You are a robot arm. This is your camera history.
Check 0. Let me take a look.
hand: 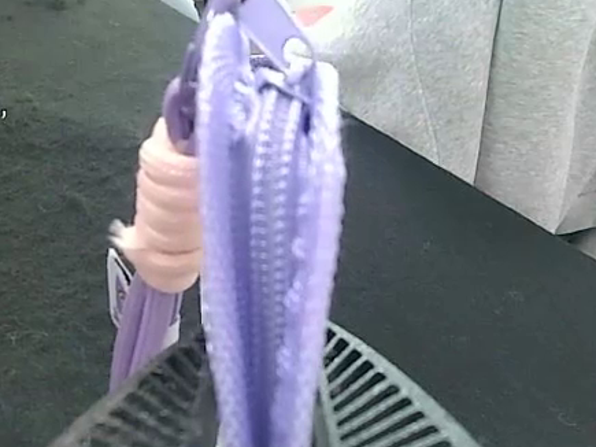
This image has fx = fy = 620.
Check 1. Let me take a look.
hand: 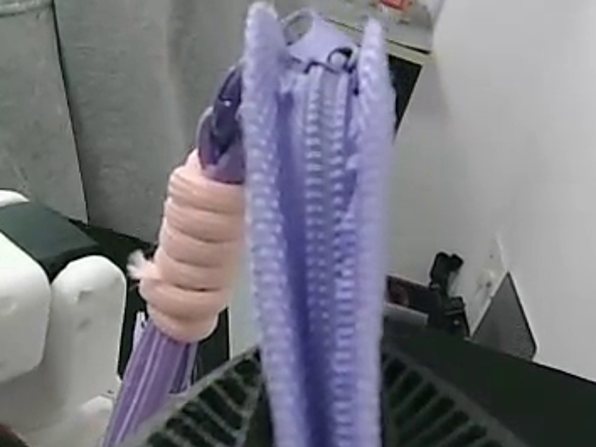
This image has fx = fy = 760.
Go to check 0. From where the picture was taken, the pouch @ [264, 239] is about 10.8cm away.
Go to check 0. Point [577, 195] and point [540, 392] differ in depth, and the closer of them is point [540, 392].
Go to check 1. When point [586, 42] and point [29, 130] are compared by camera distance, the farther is point [586, 42].
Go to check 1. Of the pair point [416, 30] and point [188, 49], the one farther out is point [416, 30].
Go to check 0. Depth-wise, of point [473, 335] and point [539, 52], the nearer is point [473, 335].
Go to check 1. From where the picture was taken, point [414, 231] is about 175.4cm away.
